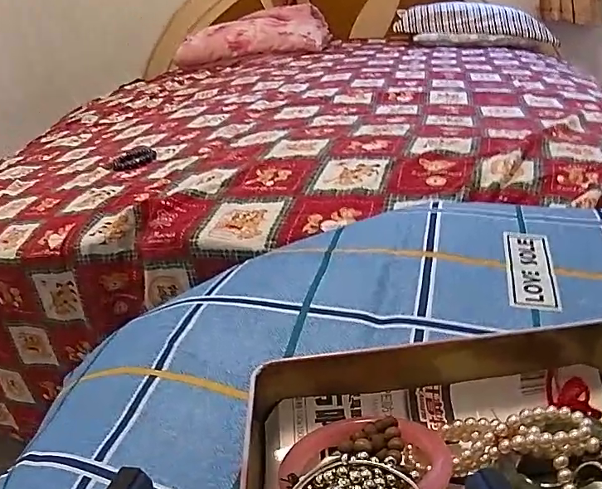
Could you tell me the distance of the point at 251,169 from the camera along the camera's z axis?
2.079 ft

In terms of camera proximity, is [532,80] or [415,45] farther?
[415,45]

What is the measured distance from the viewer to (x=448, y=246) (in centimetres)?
38.5

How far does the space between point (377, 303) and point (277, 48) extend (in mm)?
1734

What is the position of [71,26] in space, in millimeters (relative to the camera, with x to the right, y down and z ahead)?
(-1223, -1238, 2412)

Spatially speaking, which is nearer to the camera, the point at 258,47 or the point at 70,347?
the point at 70,347

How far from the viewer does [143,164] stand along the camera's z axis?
803 millimetres

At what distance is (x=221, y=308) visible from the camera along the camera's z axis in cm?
34.9

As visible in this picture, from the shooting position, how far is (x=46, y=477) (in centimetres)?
22.9

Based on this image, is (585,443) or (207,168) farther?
(207,168)

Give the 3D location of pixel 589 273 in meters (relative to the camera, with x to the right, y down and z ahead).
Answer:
(0.217, 0.014, 0.342)

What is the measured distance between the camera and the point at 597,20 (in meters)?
1.84

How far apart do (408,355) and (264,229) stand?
0.964 ft

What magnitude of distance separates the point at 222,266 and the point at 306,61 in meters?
1.35

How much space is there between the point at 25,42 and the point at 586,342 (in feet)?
8.82

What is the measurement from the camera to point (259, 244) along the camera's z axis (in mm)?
504

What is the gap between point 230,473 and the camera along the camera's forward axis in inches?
9.10

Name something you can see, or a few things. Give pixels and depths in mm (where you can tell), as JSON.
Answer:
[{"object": "round table", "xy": [384, 298], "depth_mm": 340}, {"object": "pink bangle", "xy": [301, 457]}, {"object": "small ring", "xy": [592, 478]}, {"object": "red patterned quilt", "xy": [301, 141], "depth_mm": 711}, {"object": "pearl necklace", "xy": [509, 431]}]
